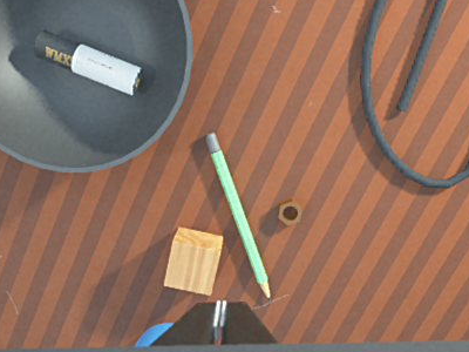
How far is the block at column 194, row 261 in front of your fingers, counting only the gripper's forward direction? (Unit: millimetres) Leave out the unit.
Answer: 173
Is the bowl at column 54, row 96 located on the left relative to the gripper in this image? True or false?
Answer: True
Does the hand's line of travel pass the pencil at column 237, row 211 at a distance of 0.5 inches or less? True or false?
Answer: False
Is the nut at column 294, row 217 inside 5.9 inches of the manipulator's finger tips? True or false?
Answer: False
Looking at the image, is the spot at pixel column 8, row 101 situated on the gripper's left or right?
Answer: left
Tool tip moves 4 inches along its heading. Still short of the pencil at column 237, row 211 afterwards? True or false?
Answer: True
